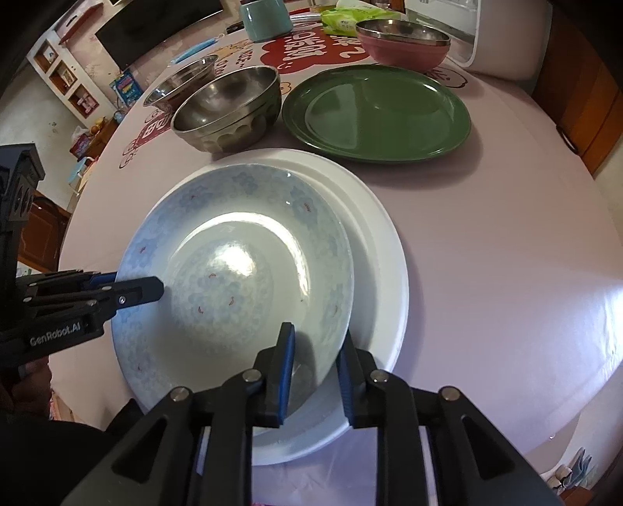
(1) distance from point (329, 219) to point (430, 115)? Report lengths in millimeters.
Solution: Straight line: 161 millimeters.
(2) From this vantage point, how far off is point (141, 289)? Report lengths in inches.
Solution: That's 5.4 inches.
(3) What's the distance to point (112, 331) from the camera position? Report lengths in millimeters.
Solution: 125 millimeters or so.
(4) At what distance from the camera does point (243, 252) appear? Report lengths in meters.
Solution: 0.155 meters from the camera.
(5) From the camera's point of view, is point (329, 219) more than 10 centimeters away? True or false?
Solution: True.
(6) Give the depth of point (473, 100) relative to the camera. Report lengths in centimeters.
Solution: I'd estimate 18.3 centimeters.
